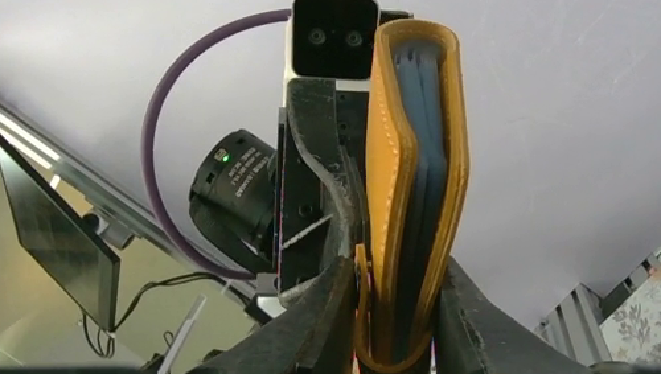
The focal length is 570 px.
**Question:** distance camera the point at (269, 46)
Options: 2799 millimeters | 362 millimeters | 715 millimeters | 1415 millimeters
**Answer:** 715 millimeters

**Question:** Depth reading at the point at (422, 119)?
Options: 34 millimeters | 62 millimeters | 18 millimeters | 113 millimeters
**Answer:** 113 millimeters

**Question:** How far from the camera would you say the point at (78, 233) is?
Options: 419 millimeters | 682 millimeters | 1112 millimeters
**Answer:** 682 millimeters

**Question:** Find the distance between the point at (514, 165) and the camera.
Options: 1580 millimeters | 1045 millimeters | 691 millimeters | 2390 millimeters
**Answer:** 691 millimeters

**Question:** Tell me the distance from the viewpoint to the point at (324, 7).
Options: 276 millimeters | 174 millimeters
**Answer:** 276 millimeters

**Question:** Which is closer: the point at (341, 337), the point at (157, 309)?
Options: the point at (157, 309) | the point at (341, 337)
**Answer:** the point at (341, 337)

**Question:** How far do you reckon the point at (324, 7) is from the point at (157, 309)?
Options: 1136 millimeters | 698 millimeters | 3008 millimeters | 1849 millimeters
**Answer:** 698 millimeters

